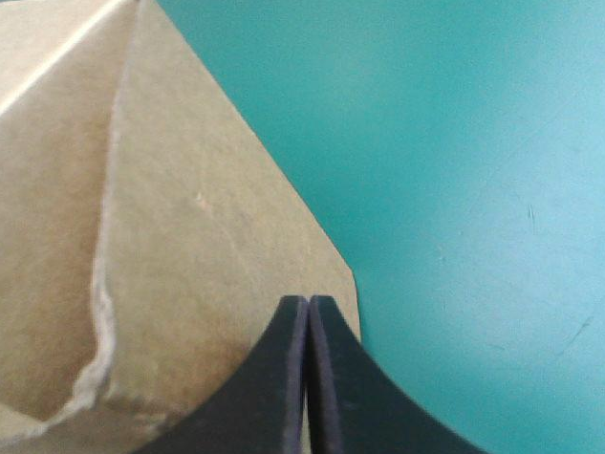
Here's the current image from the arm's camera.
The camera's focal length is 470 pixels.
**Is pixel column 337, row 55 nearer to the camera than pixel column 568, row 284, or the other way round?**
pixel column 568, row 284

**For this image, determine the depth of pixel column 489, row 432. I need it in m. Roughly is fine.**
0.22 m

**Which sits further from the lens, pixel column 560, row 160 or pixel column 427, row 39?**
pixel column 427, row 39

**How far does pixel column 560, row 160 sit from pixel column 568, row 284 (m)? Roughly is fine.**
0.06 m

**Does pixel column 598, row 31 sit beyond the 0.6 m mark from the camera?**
nope

